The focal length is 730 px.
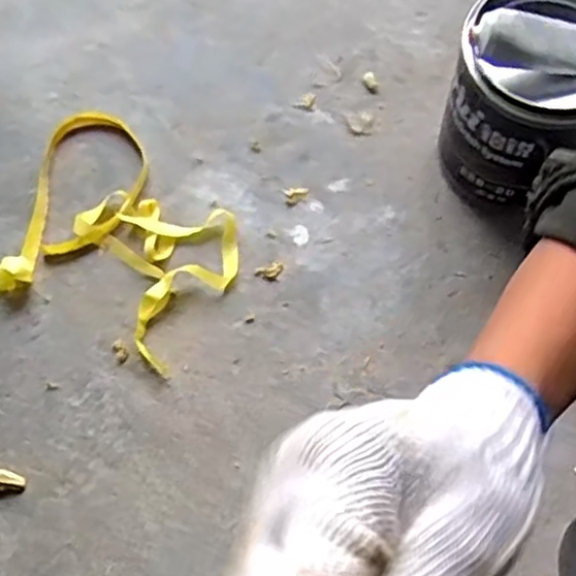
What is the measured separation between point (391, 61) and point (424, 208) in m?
0.187

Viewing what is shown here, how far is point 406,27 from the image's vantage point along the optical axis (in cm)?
86.5

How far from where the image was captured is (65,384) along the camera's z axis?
0.688 meters

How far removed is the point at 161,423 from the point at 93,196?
0.262 m

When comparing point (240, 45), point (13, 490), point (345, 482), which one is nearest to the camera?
point (345, 482)

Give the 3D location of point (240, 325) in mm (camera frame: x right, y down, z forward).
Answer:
(-46, 38, 705)

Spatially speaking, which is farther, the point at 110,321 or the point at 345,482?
the point at 110,321

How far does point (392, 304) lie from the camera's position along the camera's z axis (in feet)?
2.335

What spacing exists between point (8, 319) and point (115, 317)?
104 millimetres

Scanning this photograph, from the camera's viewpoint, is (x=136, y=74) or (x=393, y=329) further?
(x=136, y=74)

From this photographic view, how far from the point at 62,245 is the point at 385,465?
0.613m

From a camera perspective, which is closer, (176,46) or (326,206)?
(326,206)

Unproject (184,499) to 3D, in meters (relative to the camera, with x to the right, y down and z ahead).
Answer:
(-0.094, 0.191, 0.648)

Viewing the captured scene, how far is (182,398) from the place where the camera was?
68.1 cm

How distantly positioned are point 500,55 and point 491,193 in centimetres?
14.8

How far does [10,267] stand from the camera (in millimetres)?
711

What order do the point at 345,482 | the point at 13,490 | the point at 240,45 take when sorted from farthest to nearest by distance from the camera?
the point at 240,45
the point at 13,490
the point at 345,482

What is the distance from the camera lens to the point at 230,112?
0.804 metres

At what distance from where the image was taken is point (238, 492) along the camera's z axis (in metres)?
0.643

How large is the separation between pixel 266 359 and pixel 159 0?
460 millimetres

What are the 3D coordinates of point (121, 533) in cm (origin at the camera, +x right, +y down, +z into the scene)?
(-14.8, 21.9, 63.9)

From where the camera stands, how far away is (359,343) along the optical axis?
2.278 ft

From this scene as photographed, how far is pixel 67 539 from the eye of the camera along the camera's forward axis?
63.9 cm
